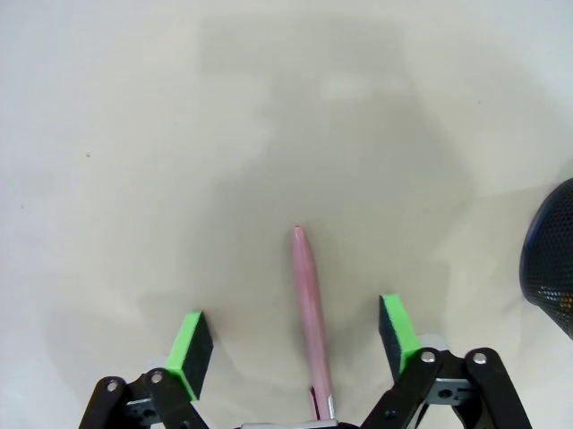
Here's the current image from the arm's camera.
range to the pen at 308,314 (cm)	14.7
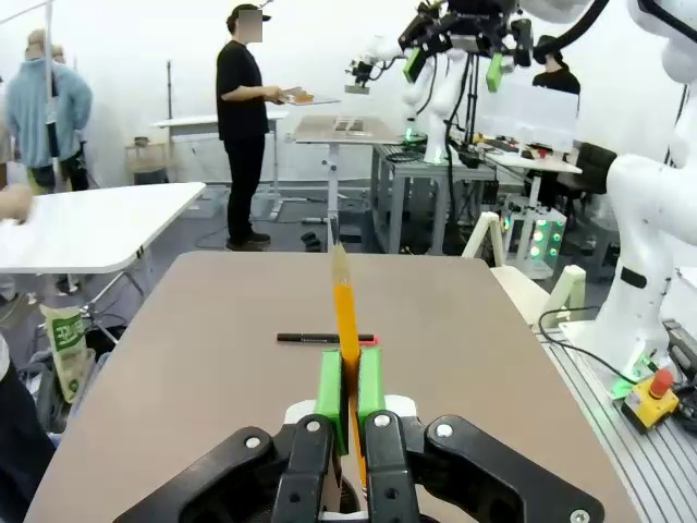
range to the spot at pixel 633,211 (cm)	56.3
